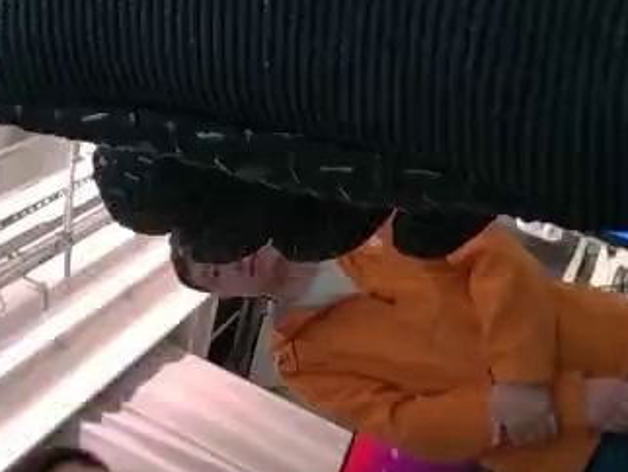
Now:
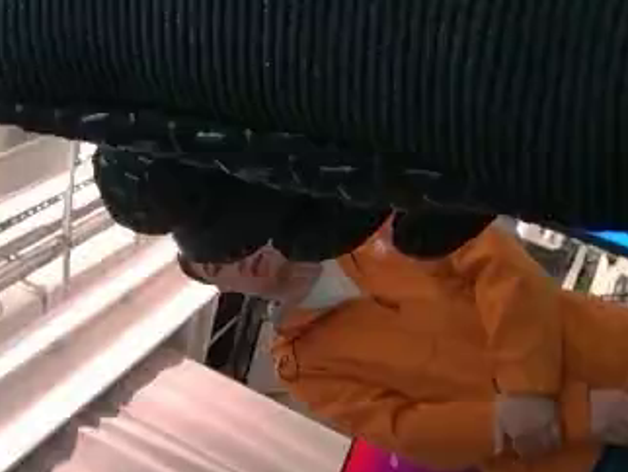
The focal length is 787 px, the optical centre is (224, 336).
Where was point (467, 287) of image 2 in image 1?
[461, 280]
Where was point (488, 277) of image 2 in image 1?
[482, 270]
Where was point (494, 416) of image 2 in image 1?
[490, 407]
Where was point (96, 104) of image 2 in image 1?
on the gripper
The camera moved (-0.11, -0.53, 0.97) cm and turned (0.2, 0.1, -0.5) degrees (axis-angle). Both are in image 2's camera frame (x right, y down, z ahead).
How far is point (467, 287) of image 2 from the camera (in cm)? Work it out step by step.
Match in image 1: (461, 280)
Lens distortion: small
With the camera's turn undone = (461, 280) rotated by (-0.2, -0.1, 0.5) degrees = (460, 285)
Shift in x = 460 − 467 = -7 px, too small to triangulate
Depth by eye ≈ 119.5 cm
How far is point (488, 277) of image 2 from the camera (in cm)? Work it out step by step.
Match in image 1: (482, 270)
Lens distortion: small
With the camera's turn undone = (482, 270) rotated by (-0.2, -0.1, 0.5) degrees = (481, 275)
Shift in x = 481 − 488 = -7 px, too small to triangulate
Depth by eye ≈ 115.5 cm
